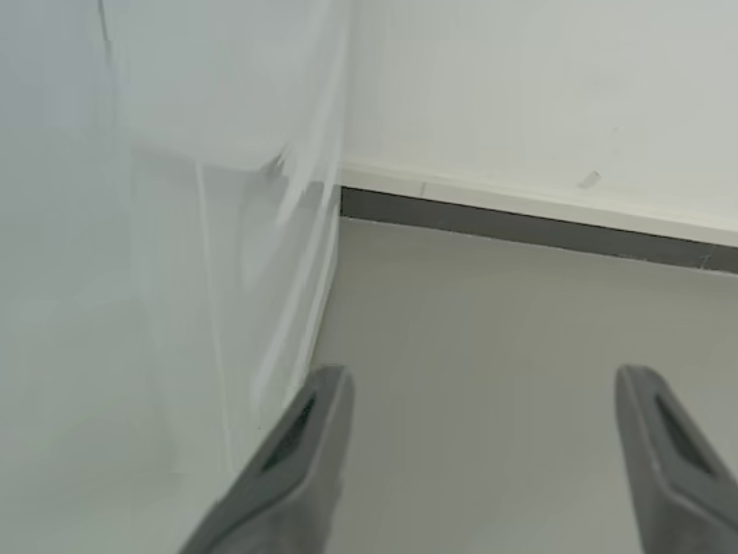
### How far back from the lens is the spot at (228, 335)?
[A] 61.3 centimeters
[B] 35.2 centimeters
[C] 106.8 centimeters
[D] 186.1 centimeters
[B] 35.2 centimeters

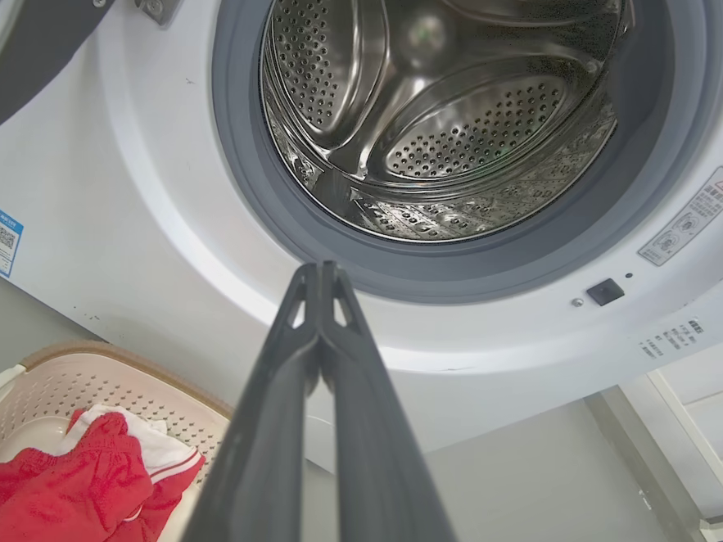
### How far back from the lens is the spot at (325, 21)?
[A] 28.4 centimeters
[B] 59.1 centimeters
[B] 59.1 centimeters

